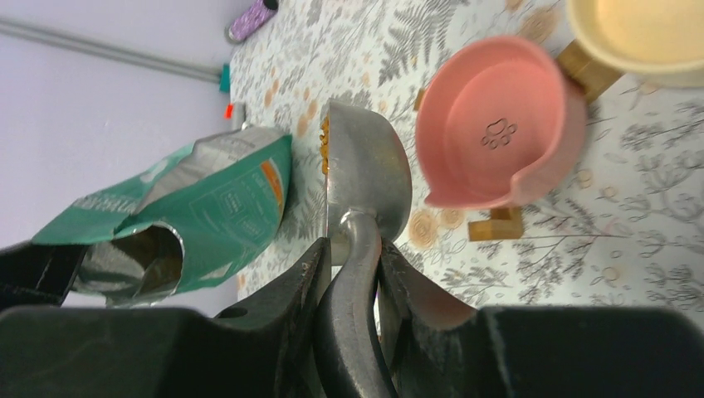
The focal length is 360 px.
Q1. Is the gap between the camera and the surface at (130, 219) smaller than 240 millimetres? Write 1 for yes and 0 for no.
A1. 0

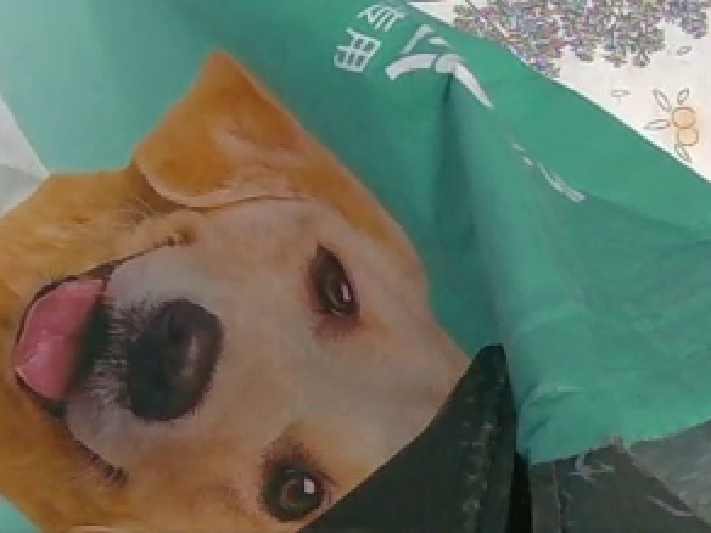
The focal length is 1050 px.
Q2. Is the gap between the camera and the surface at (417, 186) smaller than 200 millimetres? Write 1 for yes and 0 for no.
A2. 1

